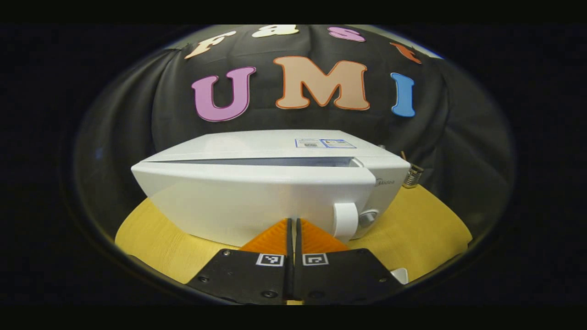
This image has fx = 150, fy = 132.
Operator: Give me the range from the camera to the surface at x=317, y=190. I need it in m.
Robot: Around 0.125 m.
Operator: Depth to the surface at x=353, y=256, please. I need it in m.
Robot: Around 0.069 m.
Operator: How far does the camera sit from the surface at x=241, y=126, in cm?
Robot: Around 51.8 cm.
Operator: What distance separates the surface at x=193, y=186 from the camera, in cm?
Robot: Around 12.9 cm.
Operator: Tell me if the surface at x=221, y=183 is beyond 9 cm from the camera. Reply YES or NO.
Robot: YES.
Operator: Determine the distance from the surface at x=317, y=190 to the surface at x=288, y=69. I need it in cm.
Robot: Around 51.1 cm.
